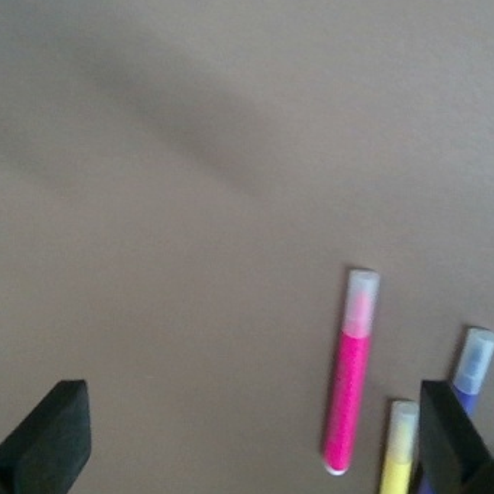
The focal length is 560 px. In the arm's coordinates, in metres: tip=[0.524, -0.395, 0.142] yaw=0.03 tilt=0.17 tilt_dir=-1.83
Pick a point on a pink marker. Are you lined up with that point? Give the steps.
Pink marker: at (362, 281)
Where the gripper would land: (284, 251)
Offset right in the image ≈ 0.043 m
Offset up in the image ≈ -0.014 m
Image right, in the arm's axes = (cos(yaw), sin(yaw)) = (cos(0.03), sin(0.03)) = (1.000, 0.030)
Image up, in the arm's axes = (-sin(yaw), cos(yaw)) = (-0.030, 1.000)
Move = offset right * image right + offset up * image up = 0.043 * (1.000, 0.030) + (-0.014) * (-0.030, 1.000) = (0.043, -0.013) m
Target = tip + move = (0.524, -0.395) + (0.043, -0.013) = (0.567, -0.408) m
Distance to move = sqrt(0.043^2 + (-0.013)^2) = 0.045 m
Lined up (within 0.02 m)? 0.045 >= 0.02, so no
